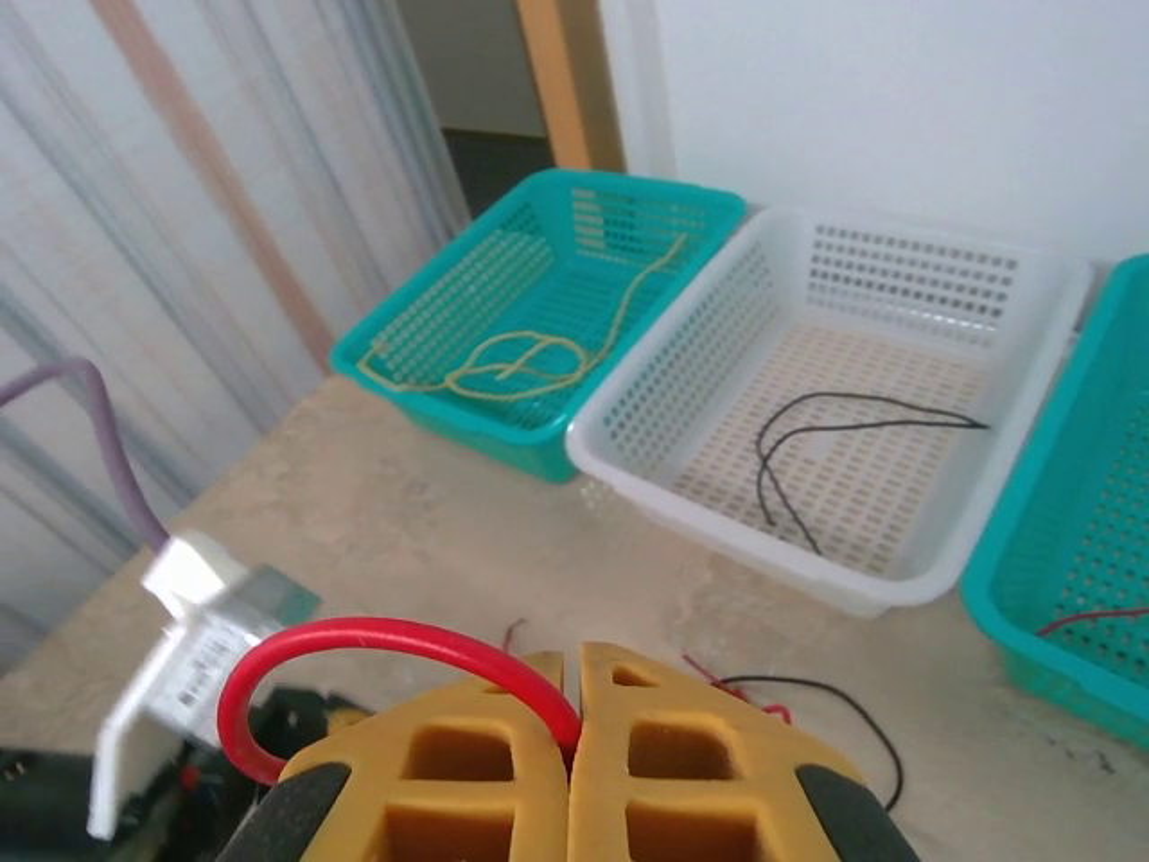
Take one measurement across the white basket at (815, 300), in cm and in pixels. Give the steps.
Actual size ≈ 26.9 cm
Edges: (676, 300), (1012, 458)
Apparent size = √((1012 − 676)² + (458 − 300)²) = 371 px
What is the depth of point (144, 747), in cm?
21.6
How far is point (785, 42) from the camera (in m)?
0.636
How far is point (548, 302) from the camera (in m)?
0.791
